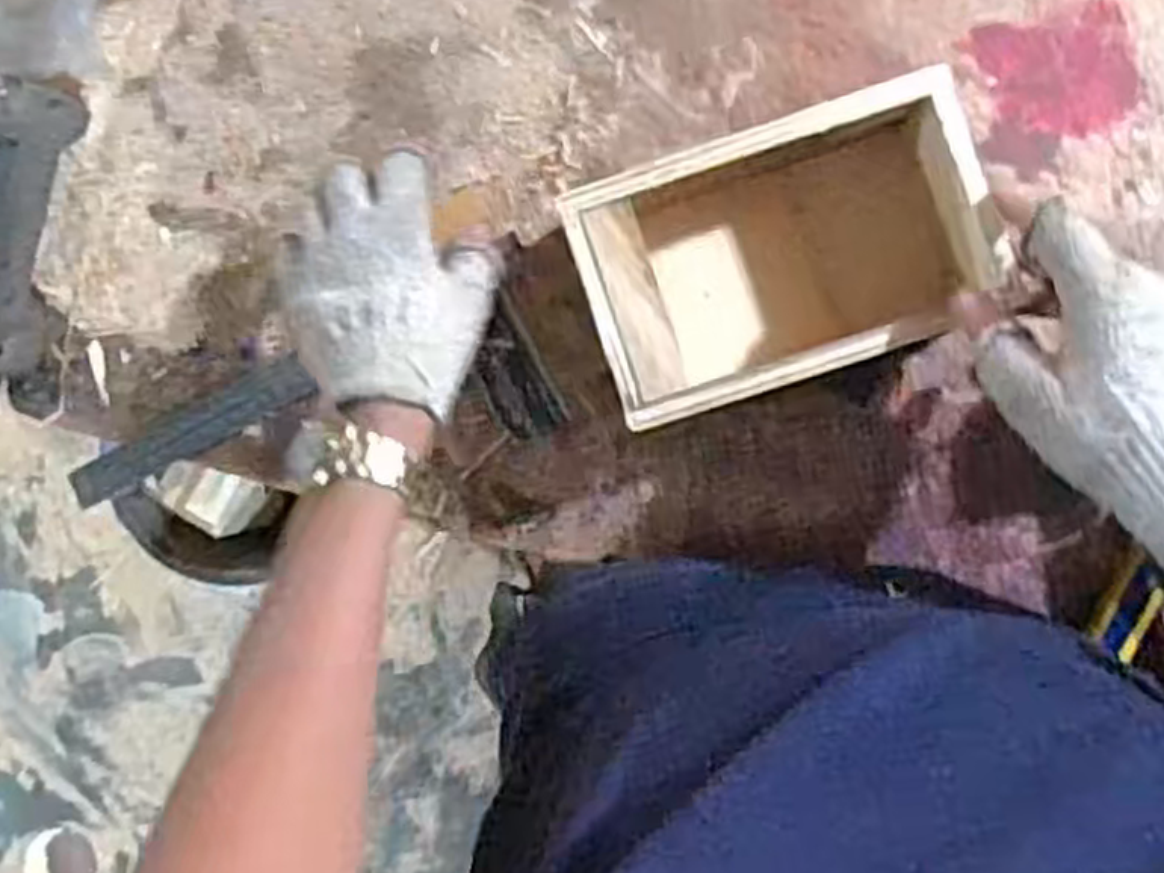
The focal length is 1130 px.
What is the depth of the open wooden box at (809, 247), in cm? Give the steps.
Opposite edges: (592, 315), (987, 182)
True size ≈ 21.0 cm
Size in the image = √((987 − 592)² + (315 − 182)²) = 417 px
Depth = focal length × true size / size in the image = 1130 × 21.0 / 417 = 56.9 cm
